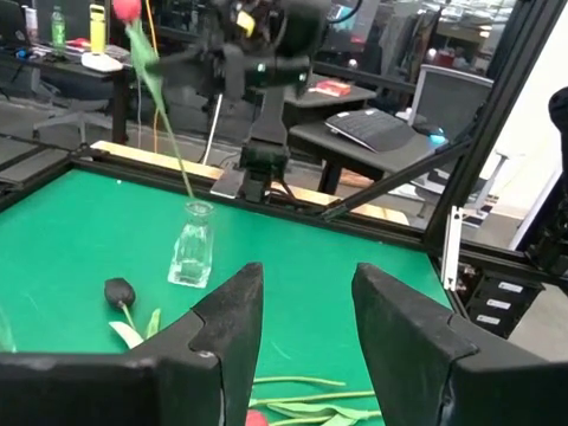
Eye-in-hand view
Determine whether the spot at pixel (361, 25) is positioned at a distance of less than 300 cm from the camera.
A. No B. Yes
B.
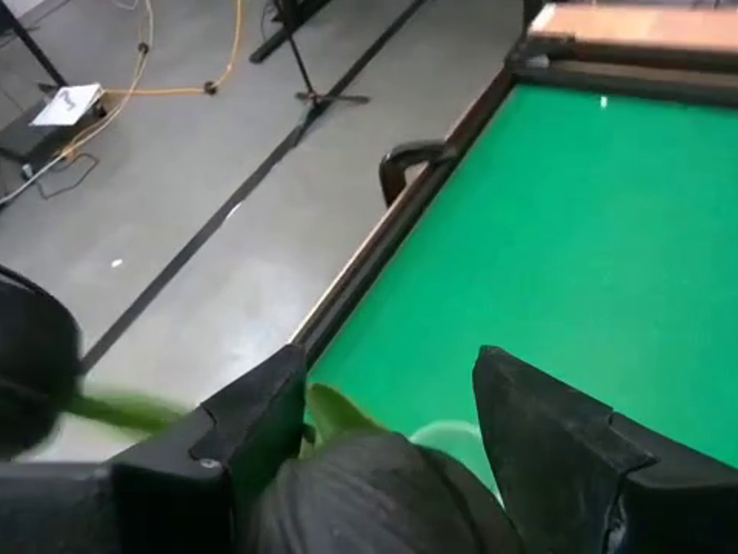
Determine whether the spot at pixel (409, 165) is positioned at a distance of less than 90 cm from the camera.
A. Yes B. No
A.
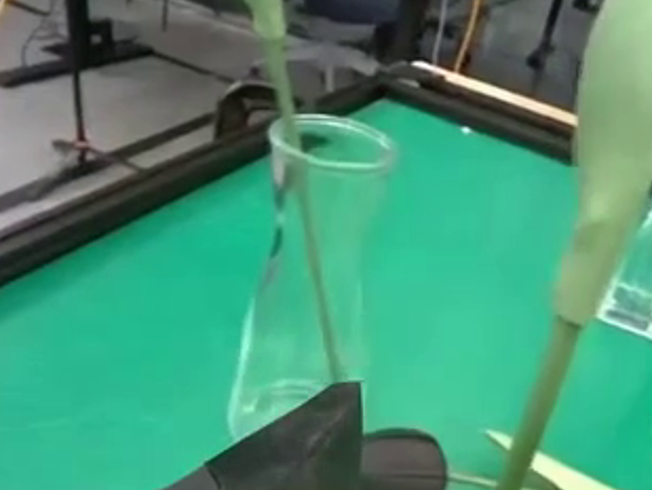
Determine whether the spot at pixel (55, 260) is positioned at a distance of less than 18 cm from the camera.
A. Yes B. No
B.
